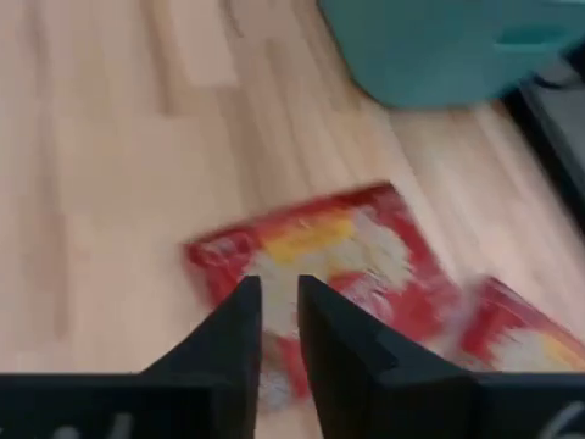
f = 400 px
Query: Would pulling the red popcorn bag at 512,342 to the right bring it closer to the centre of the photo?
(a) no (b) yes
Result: (a)
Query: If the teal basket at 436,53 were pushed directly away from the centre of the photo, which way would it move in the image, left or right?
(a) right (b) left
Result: (a)
